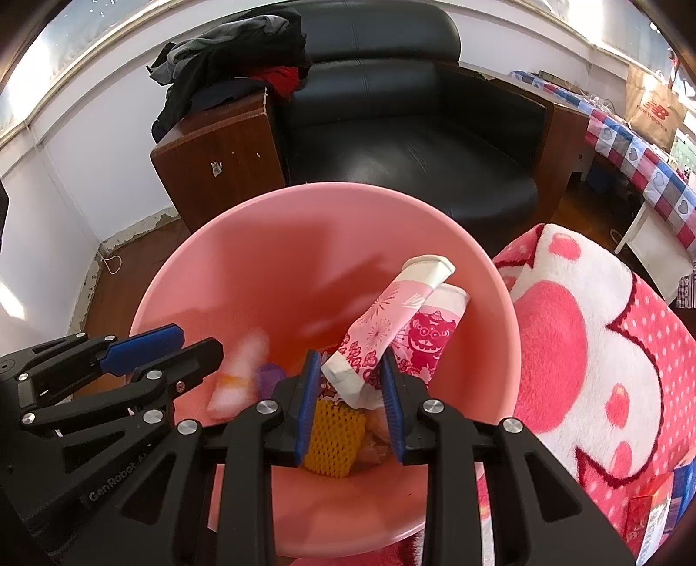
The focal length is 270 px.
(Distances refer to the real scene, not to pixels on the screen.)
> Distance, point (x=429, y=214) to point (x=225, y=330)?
approx 18.6 cm
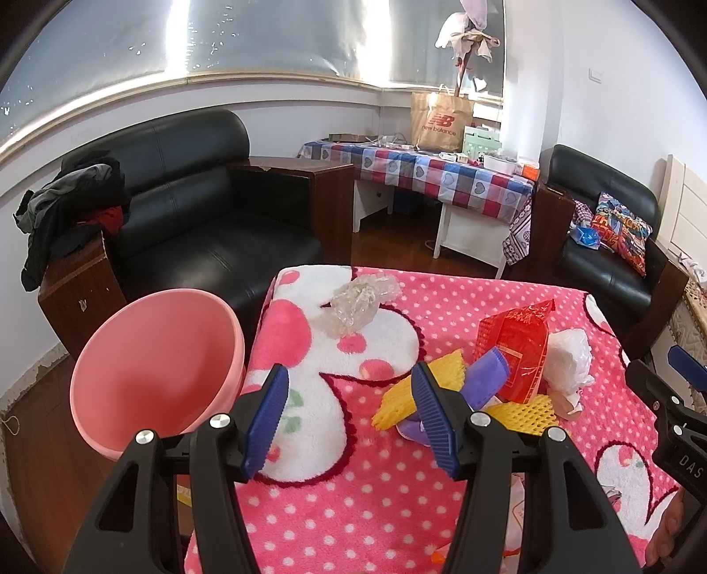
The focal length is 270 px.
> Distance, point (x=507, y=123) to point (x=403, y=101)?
approx 85.8 cm
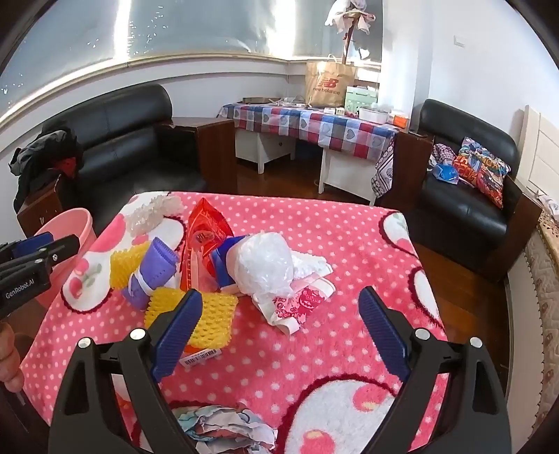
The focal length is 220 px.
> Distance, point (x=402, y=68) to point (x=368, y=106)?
approx 49.8 cm
